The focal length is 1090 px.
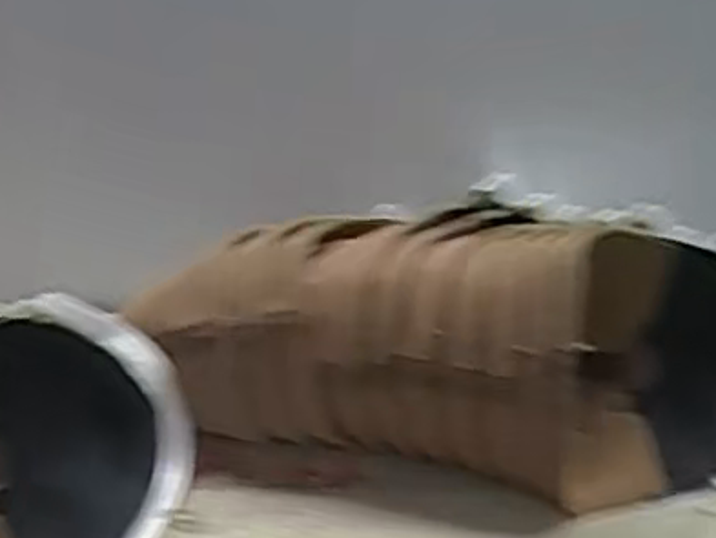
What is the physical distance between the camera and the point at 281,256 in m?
0.761

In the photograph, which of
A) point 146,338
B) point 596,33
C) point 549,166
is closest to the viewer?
point 146,338

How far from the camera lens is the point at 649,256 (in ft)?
2.372

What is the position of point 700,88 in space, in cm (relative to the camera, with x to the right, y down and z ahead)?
(30.4, -16.0, 96.8)

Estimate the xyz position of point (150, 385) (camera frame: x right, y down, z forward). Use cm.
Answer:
(-14.4, 8.1, 75.8)

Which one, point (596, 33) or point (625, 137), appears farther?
point (625, 137)

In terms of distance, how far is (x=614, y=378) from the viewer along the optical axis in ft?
2.516

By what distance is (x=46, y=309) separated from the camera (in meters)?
0.711

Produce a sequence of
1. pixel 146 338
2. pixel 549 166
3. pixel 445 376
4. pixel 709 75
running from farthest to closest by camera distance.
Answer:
pixel 549 166 → pixel 709 75 → pixel 146 338 → pixel 445 376

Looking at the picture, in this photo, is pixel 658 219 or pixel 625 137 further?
pixel 625 137

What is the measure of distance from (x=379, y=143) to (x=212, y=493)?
0.431 metres

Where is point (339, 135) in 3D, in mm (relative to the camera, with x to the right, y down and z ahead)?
(-17, -123, 1001)

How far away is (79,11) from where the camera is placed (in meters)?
0.897

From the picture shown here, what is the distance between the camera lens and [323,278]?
2.430 ft

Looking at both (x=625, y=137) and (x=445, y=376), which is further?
(x=625, y=137)

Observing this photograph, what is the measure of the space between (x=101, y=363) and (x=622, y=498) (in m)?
0.360

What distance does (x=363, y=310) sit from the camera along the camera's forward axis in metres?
0.706

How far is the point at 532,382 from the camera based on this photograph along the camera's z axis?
2.267 feet

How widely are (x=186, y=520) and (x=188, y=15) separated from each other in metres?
0.367

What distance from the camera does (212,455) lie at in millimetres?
813

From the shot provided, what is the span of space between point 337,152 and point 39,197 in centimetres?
28.1

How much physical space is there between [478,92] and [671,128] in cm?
20.5

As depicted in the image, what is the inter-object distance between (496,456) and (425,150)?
394mm
